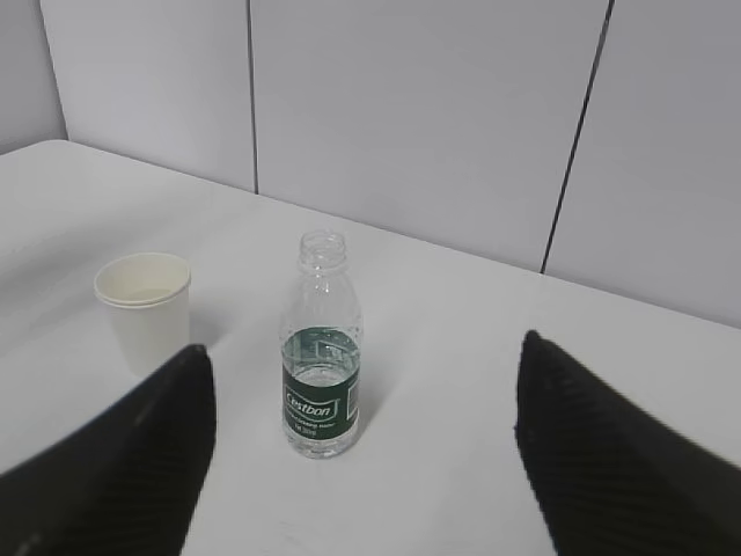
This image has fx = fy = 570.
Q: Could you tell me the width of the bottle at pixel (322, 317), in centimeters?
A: Roughly 5.5 centimeters.
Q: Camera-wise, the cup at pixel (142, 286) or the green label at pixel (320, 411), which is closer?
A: The green label is closer.
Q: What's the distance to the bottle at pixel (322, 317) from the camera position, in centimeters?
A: I'd estimate 37.9 centimeters.
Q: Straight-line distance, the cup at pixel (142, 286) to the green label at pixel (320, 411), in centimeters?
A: 21.0 centimeters or so.
